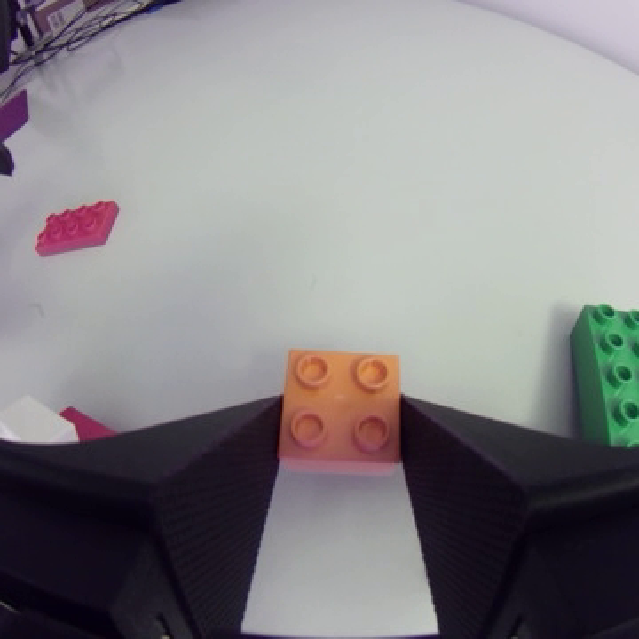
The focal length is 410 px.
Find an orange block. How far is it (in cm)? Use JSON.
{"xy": [339, 426], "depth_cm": 9.7}
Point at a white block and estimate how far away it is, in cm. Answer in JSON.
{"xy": [29, 423], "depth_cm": 10.2}
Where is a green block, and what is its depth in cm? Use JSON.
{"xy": [620, 380], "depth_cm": 11.5}
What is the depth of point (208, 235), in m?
0.213
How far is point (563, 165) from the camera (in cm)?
22.1
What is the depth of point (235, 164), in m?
0.245
